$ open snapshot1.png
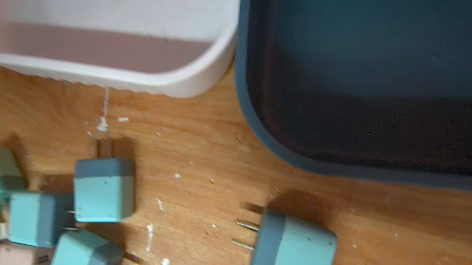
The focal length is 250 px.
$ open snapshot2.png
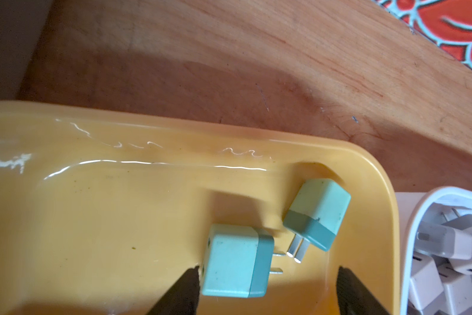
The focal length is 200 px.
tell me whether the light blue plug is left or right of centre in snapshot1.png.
left
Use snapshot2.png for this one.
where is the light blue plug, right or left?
right
